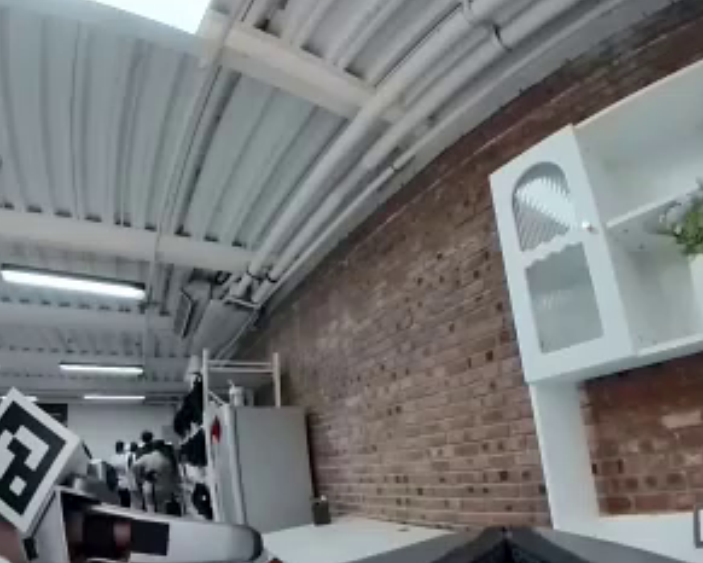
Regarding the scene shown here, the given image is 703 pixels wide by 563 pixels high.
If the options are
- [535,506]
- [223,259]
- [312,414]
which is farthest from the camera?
[223,259]

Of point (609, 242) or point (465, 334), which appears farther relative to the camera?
point (465, 334)

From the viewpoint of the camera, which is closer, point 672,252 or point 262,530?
point 672,252

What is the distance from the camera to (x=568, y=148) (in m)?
0.87

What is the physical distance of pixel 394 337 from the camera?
6.538 feet

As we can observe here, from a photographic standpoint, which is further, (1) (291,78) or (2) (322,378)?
(2) (322,378)

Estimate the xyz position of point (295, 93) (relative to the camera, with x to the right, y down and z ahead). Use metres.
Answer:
(-0.321, -0.947, 1.917)

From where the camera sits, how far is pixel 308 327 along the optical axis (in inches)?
122.69

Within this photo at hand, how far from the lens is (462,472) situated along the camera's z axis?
1.38 metres

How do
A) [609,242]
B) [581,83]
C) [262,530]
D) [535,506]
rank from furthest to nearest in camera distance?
[262,530] → [581,83] → [535,506] → [609,242]

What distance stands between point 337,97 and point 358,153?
19.15 inches

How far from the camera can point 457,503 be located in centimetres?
136.7

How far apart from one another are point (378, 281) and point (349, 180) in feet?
1.99

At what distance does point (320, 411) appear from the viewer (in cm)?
271.4

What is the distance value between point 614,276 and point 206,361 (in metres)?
3.17

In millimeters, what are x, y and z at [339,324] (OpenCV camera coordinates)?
(-87, 295, 2612)

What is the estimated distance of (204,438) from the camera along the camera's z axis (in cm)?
301.0

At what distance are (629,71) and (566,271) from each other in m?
0.96

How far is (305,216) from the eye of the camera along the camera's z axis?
118.38 inches

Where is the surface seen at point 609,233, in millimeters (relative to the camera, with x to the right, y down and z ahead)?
(606, -144, 742)

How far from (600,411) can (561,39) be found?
1470 millimetres

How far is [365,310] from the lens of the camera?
2319mm

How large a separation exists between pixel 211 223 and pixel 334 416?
1958 mm
